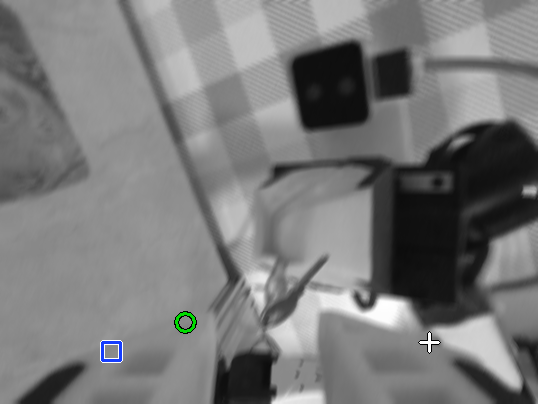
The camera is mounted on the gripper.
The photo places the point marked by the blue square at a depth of 7cm.
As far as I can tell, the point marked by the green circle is 8cm from the camera.
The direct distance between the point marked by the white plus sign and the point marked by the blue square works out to 7cm.
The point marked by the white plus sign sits 7cm from the camera.
